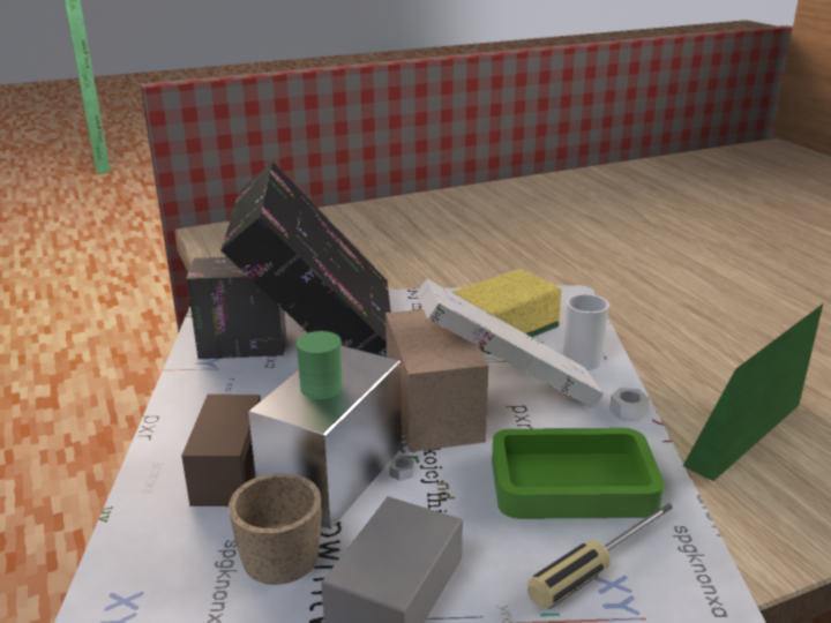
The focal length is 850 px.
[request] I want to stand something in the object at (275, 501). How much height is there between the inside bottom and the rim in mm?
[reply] Approximately 35 mm.
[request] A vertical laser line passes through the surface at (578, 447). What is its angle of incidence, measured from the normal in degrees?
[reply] Approximately 90 degrees.
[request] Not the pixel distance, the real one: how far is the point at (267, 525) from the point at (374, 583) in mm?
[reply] Approximately 105 mm.
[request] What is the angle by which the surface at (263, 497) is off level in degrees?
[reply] Approximately 86 degrees.
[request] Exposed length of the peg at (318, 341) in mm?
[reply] Approximately 34 mm.
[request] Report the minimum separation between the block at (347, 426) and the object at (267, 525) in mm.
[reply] Approximately 8 mm.
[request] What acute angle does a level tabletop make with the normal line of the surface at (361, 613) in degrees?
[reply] Approximately 0 degrees.
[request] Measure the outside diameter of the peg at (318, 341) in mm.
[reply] Approximately 28 mm.
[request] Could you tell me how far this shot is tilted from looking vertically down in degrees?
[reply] Approximately 63 degrees.
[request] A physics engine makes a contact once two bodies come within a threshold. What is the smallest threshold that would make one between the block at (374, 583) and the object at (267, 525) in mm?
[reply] Approximately 25 mm.
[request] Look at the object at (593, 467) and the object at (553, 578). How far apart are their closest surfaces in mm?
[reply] Approximately 4 mm.
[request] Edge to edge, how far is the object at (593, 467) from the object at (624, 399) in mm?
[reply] Approximately 39 mm.
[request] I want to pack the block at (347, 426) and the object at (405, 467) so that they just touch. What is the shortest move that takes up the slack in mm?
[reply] Approximately 5 mm.
